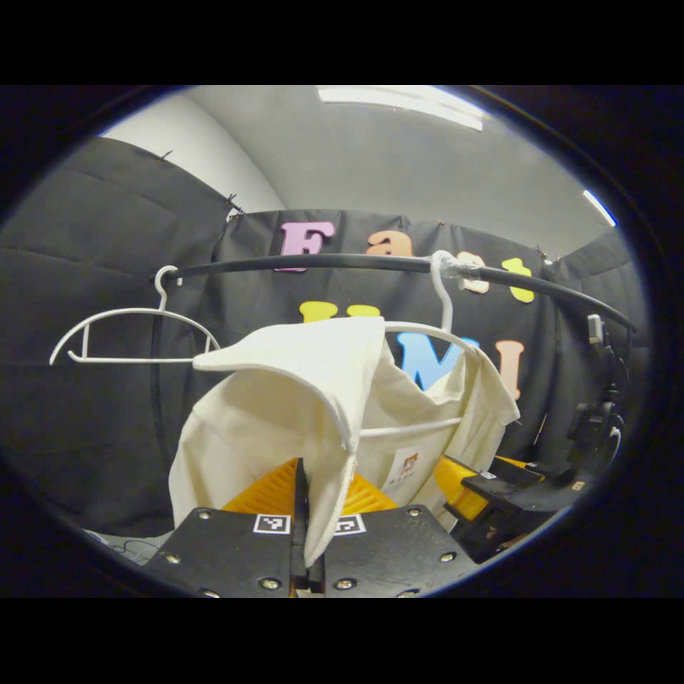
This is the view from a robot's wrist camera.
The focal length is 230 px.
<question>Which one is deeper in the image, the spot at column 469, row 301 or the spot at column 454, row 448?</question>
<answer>That's the spot at column 469, row 301.</answer>
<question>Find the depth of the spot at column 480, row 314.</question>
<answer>Maybe 86.7 cm.</answer>
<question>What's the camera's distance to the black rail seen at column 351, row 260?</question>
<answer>Around 24.2 cm.</answer>
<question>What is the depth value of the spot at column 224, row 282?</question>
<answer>The spot at column 224, row 282 sits about 97.8 cm away.</answer>
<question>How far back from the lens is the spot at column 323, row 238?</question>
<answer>Around 102.4 cm.</answer>
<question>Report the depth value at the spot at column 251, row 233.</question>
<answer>Depth: 105.5 cm.</answer>
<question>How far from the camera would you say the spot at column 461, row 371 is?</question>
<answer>It's 23.4 cm away.</answer>
